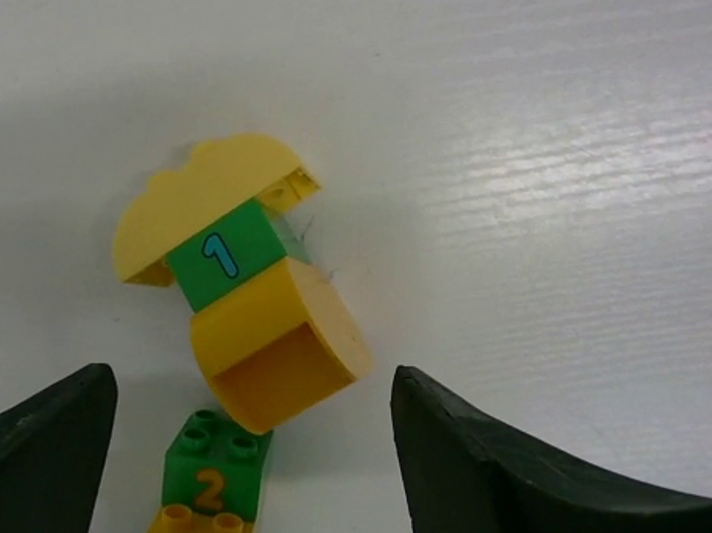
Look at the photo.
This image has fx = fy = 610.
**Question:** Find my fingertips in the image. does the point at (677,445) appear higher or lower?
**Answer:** In the image, the point at (677,445) appears lower than the fingertips.

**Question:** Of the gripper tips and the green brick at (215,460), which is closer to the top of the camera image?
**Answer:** The gripper tips are closer to the top edge than the green brick at (215,460).

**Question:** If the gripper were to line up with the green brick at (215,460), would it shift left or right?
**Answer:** My answer: left.

